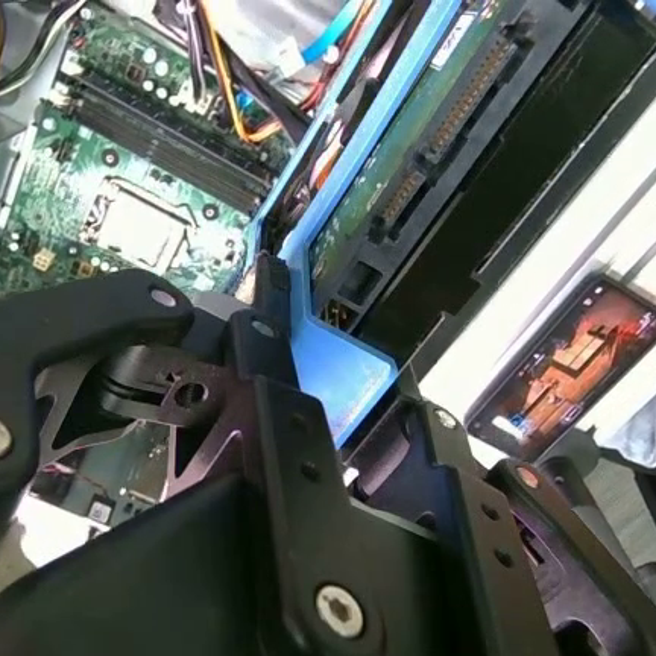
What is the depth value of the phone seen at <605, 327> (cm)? 45.5 cm
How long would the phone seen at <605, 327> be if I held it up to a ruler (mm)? 163 mm
